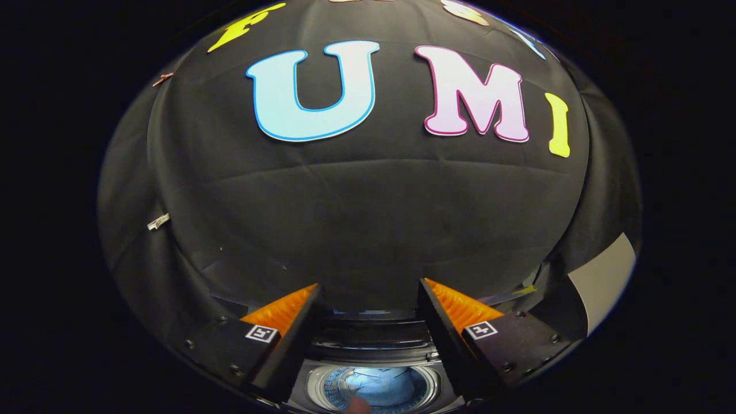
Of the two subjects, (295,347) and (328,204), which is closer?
(295,347)

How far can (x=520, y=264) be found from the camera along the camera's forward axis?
0.655 metres

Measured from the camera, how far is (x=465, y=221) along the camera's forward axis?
1.696 feet

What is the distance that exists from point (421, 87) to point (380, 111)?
4.89 inches

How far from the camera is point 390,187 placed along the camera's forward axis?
45.0cm

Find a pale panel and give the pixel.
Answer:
(604, 282)

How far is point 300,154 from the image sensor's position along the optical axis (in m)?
0.388

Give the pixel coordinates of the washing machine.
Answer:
[368, 351]

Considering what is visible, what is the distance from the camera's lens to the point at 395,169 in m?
0.429

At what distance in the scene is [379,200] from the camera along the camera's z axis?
1.533ft

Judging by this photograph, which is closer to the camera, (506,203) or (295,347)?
(295,347)

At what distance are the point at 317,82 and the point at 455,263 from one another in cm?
74.0

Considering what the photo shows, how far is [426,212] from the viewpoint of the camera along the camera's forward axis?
49.4 centimetres

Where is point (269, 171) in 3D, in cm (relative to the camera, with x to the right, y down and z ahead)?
(-24.9, -12.2, 39.7)

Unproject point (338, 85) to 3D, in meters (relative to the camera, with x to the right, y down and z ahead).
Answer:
(-0.072, -0.323, 0.312)

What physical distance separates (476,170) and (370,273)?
0.487 m

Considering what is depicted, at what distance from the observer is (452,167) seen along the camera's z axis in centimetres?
43.3

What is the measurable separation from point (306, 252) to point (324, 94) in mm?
492

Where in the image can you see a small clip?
(157, 221)
